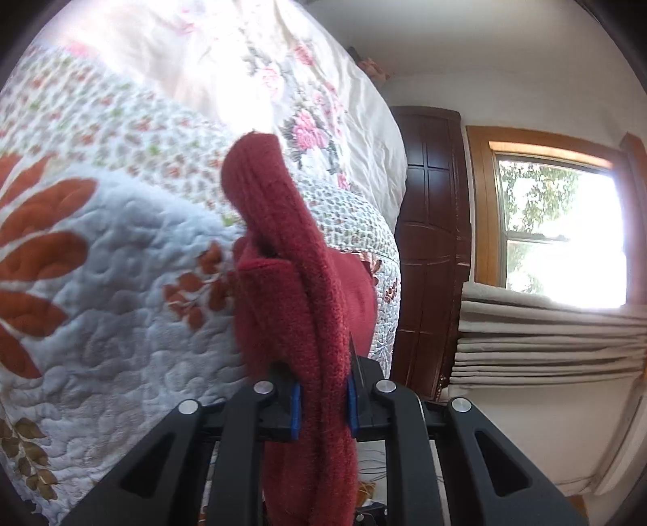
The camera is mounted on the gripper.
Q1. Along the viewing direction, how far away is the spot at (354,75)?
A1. Roughly 78.9 cm

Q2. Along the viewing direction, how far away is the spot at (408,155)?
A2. Roughly 124.4 cm

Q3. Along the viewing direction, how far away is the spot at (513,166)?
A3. Roughly 113.9 cm

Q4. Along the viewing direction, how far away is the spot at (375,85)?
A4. Roughly 138.6 cm

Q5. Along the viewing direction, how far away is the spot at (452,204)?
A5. Roughly 117.3 cm

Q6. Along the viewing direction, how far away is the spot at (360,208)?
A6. Roughly 55.7 cm

